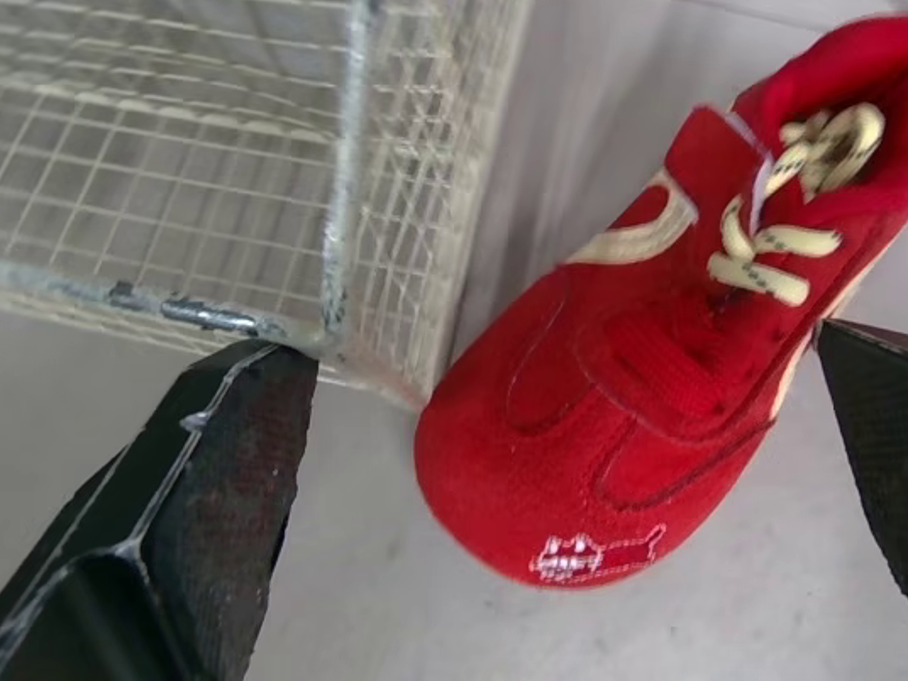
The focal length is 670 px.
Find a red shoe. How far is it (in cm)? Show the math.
Location: (600, 419)
Opposite edges: (626, 210), (794, 368)
Size in pixels = sqrt((794 - 626)^2 + (368 - 210)^2) = 231 px
Actual size ≈ 5.3 cm
Depth = focal length * actual size / size in pixels = 670 * 5.3 / 231 = 15.4 cm
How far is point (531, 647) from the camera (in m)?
0.16
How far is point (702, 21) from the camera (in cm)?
21.2
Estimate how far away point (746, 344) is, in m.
0.14
